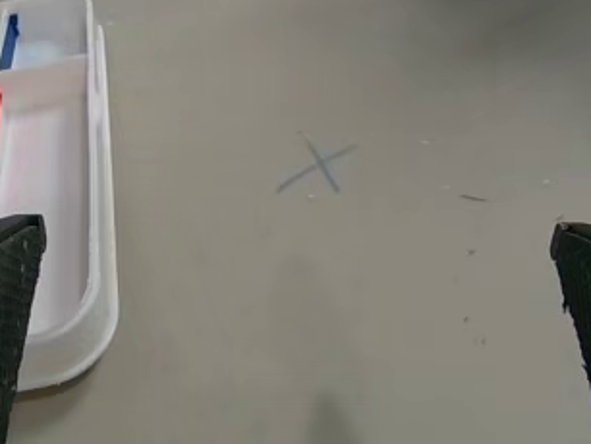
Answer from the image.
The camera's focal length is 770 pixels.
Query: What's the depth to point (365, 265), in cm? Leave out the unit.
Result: 19.7
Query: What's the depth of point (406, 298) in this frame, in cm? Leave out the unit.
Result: 18.8
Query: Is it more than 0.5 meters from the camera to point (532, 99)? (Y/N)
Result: N
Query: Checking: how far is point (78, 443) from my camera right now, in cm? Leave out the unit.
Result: 16.4
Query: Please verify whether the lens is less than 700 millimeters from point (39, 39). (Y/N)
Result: Y
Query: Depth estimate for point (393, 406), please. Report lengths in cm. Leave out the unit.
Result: 16.7
